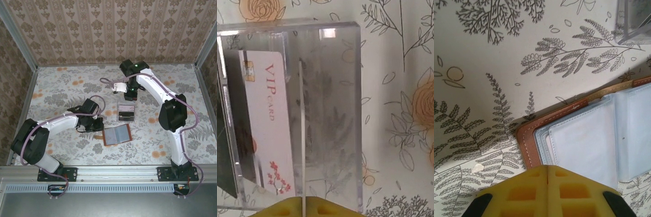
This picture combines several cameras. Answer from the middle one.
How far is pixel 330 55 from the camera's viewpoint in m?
0.189

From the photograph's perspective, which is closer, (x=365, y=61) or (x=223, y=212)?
(x=365, y=61)

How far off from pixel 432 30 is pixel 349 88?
6.6 cm

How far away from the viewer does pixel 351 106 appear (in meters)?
0.203

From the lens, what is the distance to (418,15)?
0.190m

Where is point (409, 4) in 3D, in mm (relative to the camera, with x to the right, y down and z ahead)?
(54, -67, 187)

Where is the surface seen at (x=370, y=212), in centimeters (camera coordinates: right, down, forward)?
(3.6, 8.4, 23.5)

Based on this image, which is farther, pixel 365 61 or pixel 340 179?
pixel 340 179

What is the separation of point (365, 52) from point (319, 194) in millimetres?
113

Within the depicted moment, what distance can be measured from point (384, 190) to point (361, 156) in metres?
0.037

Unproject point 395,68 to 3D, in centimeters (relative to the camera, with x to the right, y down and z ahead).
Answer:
(4.8, -2.7, 20.0)

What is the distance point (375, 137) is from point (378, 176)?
1.30 inches

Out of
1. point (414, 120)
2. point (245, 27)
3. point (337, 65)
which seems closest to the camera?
point (245, 27)

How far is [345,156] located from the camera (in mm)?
214

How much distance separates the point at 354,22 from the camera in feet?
0.612

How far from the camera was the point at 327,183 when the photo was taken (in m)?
0.220

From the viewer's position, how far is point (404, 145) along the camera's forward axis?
219 millimetres

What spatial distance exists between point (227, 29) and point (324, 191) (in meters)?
0.138

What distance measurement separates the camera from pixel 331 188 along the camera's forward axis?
0.222 metres

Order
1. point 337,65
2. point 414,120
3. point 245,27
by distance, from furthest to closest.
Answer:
point 414,120 → point 337,65 → point 245,27

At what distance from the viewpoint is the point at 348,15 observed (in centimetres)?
18.6

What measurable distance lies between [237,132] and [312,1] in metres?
0.095
